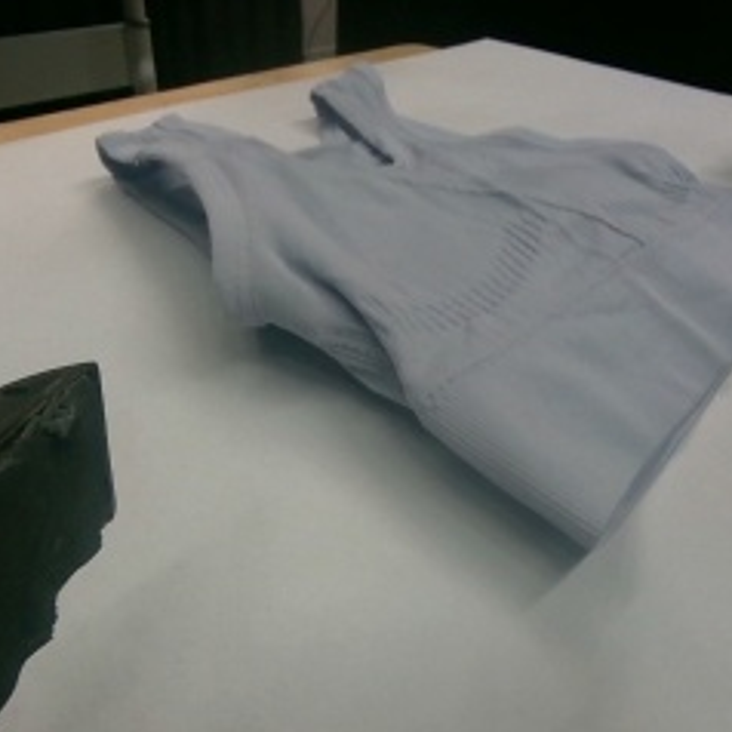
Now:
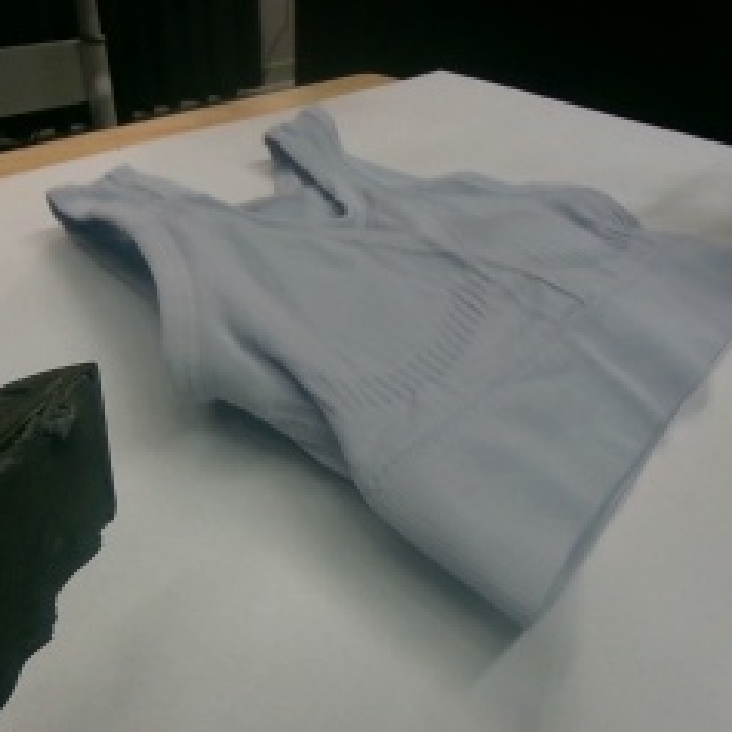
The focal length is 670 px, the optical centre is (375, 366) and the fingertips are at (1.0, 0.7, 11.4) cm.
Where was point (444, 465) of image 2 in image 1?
[501, 389]
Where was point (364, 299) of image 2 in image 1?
[416, 234]
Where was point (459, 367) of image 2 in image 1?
[515, 299]
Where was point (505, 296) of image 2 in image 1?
[561, 235]
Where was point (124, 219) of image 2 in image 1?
[173, 156]
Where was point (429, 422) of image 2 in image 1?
[484, 348]
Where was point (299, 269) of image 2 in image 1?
[350, 203]
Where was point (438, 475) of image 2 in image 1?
[495, 396]
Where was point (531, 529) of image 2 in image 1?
[592, 456]
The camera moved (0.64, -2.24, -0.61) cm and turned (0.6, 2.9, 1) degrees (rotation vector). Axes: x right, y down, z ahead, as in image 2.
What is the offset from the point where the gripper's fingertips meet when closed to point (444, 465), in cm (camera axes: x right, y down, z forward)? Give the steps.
In image 1: (501, 389)
Lens distortion: small
With the camera's turn undone = (501, 389) rotated by (-0.6, -2.9, -1) degrees = (467, 394)
Parallax in y = 394 − 465 = -71 px
Pixels from centre = 394 − 366 = 28 px
Depth = (focal length × move down − pixels from centre × move ahead) / parallax = (670 × (-2.24) − 28 × (-0.61)) / (-71) = (-1500.8 − (-17.08)) / (-71) = -1483.72 / (-71) = 20.9 cm
Right of the camera = (x − centre x) × depth / focal length = (444 − 375) × 20.9 / 670 = 2.2 cm
Down from the camera = (y − centre y) × depth / focal length = (465 − 366) × 20.9 / 670 = 3.1 cm
Offset = (right, down, depth) − fingertips = (2.2, 3.1, 20.9) − (1.0, 0.7, 11.4) = (1.2, 2.4, 9.5) cm
Between the fingers? no
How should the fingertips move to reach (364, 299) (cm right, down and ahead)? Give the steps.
In image 1: (416, 234)
Lens distortion: small
With the camera's turn undone = (416, 234) rotated by (-0.6, -2.9, -1) degrees = (380, 241)
Parallax in y = 241 − 299 = -58 px
Pixels from centre = 241 − 366 = -125 px
Depth = (focal length × move down − pixels from centre × move ahead) / parallax = (670 × (-2.24) − (-125) × (-0.61)) / (-58) = (-1500.8 − 76.25) / (-58) = -1577.05 / (-58) = 27.2 cm
Right of the camera = (x − centre x) × depth / focal length = (364 − 375) × 27.2 / 670 = -0.4 cm
Down from the camera = (y − centre y) × depth / focal length = (299 − 366) × 27.2 / 670 = -2.7 cm
Offset = (right, down, depth) − fingertips = (-0.4, -2.7, 27.2) − (1.0, 0.7, 11.4) = (-1.4, -3.4, 15.8) cm
Between the fingers? no
